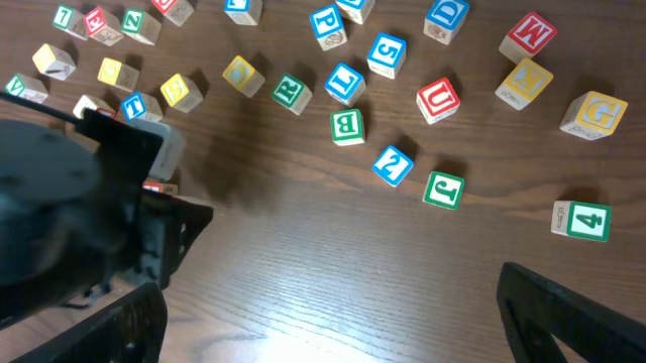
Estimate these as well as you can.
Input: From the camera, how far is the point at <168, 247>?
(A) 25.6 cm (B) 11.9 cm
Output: (A)
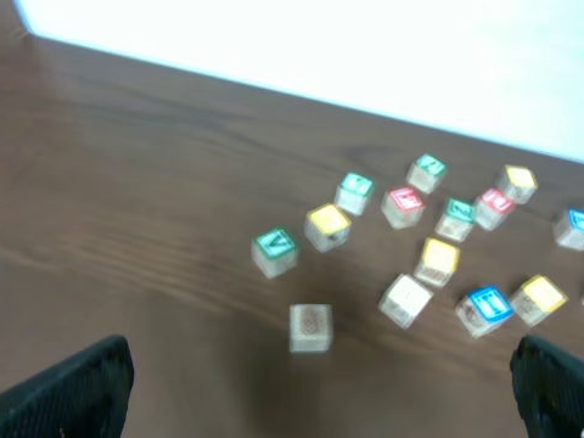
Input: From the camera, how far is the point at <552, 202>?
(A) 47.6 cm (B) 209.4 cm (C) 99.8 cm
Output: (A)
